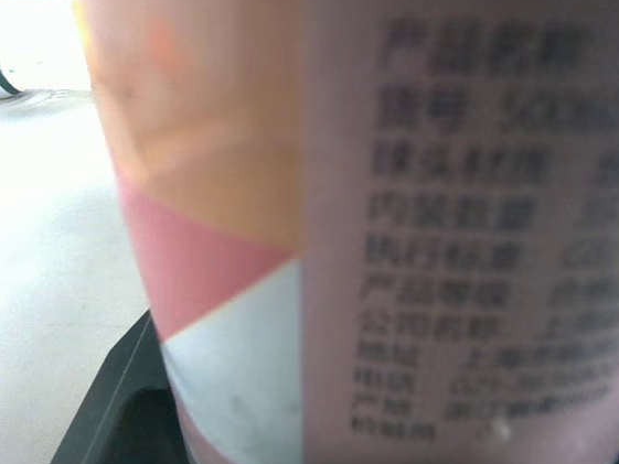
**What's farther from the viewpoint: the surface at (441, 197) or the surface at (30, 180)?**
the surface at (30, 180)

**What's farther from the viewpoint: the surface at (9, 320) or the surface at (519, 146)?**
the surface at (9, 320)

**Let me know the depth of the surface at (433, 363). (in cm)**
4.9 cm

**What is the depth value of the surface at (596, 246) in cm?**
4.5 cm

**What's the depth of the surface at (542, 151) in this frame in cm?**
4.1 cm

